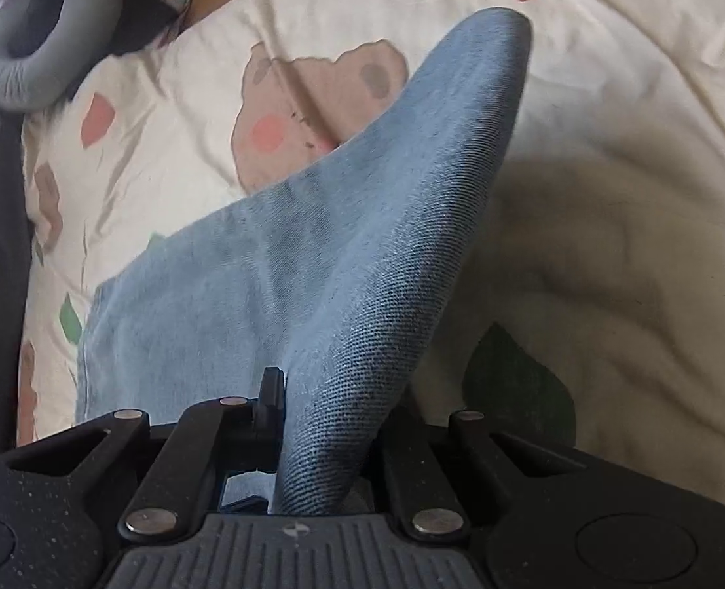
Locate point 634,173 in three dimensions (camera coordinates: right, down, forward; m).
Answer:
(0.141, -0.058, 0.217)

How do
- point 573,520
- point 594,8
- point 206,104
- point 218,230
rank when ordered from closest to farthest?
1. point 573,520
2. point 594,8
3. point 218,230
4. point 206,104

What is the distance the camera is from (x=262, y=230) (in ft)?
1.035

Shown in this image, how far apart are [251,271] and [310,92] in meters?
0.158

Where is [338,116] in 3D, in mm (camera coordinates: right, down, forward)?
(-16, -130, 343)

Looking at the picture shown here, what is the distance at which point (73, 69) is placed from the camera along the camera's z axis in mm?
526

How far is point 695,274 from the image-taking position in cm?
19.3

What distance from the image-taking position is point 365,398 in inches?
3.42

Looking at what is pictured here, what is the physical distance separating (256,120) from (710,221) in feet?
1.152

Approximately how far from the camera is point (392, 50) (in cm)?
32.2

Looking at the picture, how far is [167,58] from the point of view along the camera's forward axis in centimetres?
51.1

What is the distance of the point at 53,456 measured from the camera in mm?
65

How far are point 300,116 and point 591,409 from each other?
291 millimetres

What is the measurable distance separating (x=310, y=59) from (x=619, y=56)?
0.815ft

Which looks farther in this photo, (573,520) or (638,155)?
(638,155)

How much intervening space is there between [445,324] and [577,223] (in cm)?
9.1

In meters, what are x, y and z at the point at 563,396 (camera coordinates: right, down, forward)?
(0.101, 0.051, 0.226)

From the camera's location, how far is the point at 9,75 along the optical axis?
51.1cm

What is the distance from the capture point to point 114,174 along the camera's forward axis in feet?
1.710

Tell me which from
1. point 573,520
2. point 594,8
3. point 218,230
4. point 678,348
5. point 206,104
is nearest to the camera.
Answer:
point 573,520

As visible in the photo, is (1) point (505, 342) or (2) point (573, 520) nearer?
(2) point (573, 520)

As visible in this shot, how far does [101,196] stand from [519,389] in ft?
1.711

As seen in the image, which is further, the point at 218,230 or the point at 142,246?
the point at 142,246
